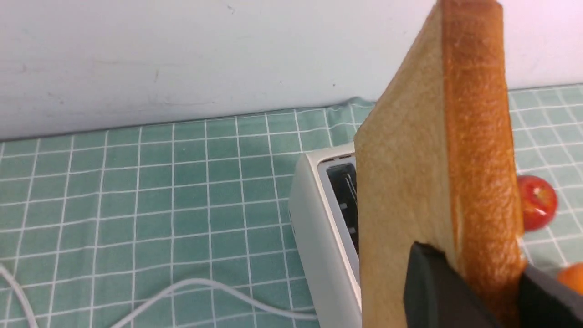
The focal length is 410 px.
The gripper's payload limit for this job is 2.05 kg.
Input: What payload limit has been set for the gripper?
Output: The gripper's payload limit is 2.05 kg.
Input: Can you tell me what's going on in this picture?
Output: A tan, brown-edged object is close to the camera near dark gripper fingers, above a gridded surface with a pale boxy item and some red and orange objects beside a plain wall.
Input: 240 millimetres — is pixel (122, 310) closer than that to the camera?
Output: No
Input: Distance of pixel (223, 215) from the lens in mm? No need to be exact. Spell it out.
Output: Five hundred fifty-four millimetres
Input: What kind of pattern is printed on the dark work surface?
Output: It has a grid of thin, pale lines forming large rectangles.
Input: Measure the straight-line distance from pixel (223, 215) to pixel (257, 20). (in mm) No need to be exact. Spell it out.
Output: Two hundred fifty-two millimetres
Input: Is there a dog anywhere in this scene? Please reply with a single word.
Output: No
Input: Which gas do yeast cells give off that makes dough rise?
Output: Yeast gives off carbon dioxide, which makes dough rise.
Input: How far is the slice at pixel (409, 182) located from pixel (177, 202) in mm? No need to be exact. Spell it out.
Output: Four hundred seventy-four millimetres
